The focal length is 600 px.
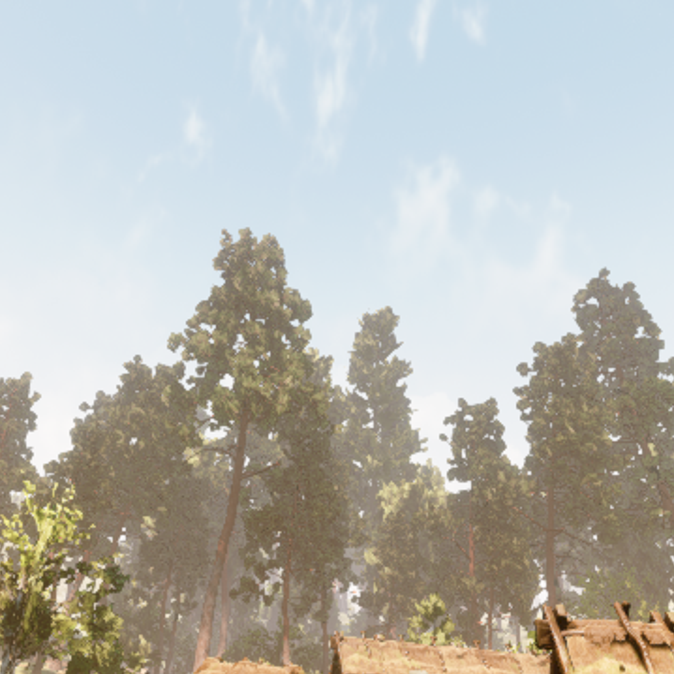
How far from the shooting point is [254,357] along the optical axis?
65.7 m

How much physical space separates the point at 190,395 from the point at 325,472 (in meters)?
18.7

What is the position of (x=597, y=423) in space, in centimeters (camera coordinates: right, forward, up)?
(2730, 6701, -987)

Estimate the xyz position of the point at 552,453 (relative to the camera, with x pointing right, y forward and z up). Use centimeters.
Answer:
(2429, 7116, -1401)

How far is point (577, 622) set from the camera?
1262cm

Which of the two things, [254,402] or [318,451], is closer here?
[254,402]

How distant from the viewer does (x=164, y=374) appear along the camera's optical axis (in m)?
73.1

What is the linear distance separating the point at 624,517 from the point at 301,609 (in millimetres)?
35480

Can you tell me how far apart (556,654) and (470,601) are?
5905cm

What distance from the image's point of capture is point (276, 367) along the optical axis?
221ft

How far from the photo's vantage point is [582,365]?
81004 millimetres

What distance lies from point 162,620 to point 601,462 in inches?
2000

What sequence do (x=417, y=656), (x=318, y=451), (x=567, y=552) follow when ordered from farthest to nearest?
(x=567, y=552), (x=318, y=451), (x=417, y=656)

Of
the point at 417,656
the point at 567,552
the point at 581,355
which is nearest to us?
the point at 417,656

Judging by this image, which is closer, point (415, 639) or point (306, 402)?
point (415, 639)

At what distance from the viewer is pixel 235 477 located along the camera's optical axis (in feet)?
211

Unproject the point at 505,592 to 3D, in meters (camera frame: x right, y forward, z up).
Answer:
(17.04, 61.36, -26.65)

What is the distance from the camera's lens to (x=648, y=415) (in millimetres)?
69525

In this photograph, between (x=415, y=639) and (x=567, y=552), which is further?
(x=567, y=552)

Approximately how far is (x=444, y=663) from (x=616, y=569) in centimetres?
6034

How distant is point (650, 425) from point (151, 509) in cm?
5607

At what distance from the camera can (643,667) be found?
11.5 m

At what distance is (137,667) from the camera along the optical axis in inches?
1630
